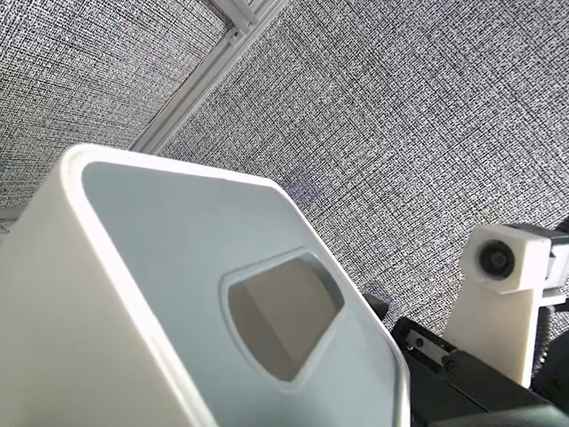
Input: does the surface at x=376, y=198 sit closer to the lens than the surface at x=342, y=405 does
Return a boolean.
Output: false
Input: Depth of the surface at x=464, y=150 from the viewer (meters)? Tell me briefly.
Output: 0.672 m or so.
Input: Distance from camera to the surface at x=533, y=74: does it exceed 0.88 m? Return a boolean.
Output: false
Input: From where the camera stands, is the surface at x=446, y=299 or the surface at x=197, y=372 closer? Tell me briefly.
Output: The surface at x=197, y=372 is nearer.
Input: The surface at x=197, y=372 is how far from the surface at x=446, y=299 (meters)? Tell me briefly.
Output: The distance is about 0.686 m.
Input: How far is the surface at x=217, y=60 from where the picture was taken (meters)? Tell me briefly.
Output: 0.712 m or so.
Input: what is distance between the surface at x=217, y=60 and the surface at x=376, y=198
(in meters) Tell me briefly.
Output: Just about 0.368 m.
